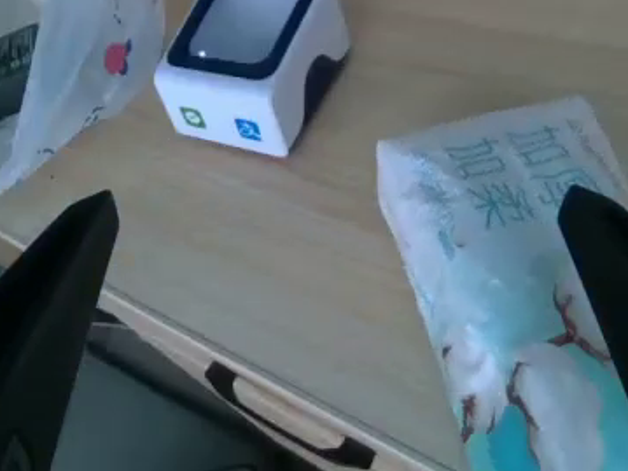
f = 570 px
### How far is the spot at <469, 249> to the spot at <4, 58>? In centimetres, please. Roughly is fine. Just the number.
43

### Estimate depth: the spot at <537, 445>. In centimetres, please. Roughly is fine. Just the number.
20

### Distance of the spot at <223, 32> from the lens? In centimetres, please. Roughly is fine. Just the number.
38

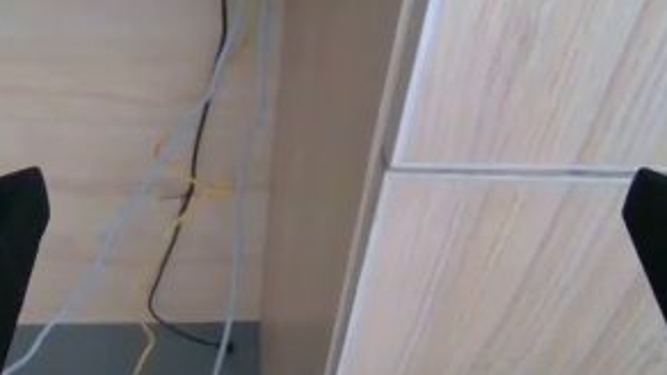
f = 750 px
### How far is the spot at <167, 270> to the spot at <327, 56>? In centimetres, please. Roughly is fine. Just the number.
69

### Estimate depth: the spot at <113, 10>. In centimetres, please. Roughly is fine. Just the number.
83

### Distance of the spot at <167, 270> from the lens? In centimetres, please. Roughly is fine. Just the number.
112

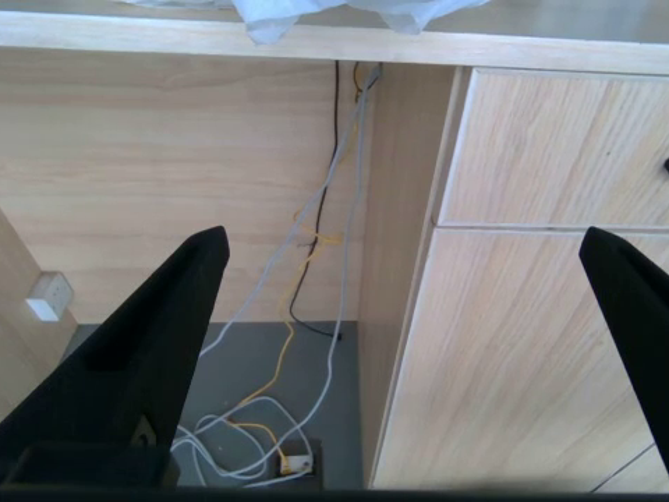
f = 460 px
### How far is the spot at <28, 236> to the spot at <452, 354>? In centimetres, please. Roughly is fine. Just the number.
95

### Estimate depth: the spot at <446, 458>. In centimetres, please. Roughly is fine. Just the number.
69

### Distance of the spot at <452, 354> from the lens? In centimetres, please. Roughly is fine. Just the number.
49

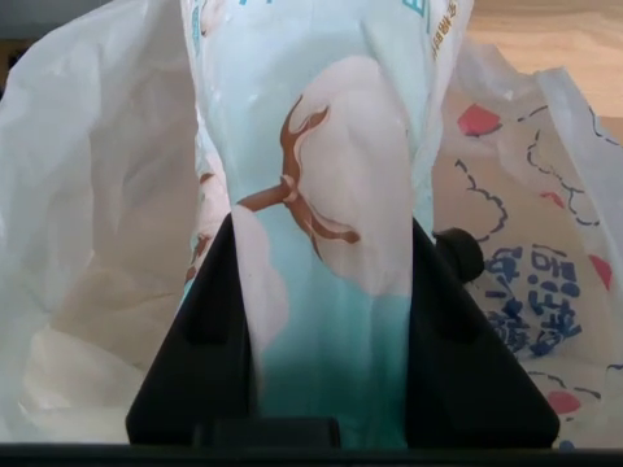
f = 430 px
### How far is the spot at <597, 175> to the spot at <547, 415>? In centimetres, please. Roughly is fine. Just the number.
15

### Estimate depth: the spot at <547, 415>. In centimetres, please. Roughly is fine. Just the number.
7

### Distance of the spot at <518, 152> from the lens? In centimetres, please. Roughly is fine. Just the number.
27

